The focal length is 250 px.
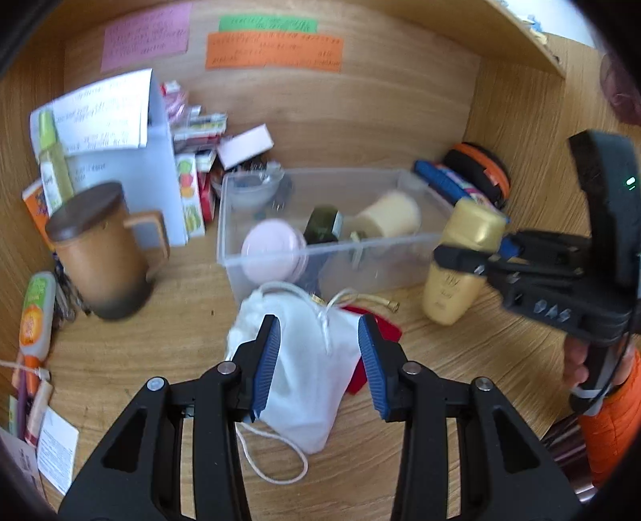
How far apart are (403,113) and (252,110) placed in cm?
27.4

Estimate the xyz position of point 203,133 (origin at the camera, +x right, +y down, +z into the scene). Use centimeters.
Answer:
(-12.9, -14.0, 22.5)

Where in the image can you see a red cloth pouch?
(391,333)

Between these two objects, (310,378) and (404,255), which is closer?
(310,378)

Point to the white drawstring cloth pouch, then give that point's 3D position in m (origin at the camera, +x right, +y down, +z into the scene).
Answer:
(305, 385), at (-0.009, 0.074, 0.132)

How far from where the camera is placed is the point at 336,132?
382 millimetres

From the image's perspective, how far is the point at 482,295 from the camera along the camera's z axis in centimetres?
26.5

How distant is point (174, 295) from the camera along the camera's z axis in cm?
22.0

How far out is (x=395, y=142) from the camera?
42.4 centimetres

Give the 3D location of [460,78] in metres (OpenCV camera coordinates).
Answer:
(0.291, -0.376, 0.345)

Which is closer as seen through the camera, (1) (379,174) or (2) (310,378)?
(2) (310,378)

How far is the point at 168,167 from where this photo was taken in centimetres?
22.1

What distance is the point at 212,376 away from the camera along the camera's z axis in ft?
0.23

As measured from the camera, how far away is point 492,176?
0.34m

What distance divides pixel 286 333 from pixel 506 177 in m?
0.46

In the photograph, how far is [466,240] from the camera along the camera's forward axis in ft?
0.49

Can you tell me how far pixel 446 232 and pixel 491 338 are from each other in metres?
0.15

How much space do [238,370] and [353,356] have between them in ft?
0.34

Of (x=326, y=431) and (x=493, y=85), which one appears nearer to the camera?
(x=326, y=431)
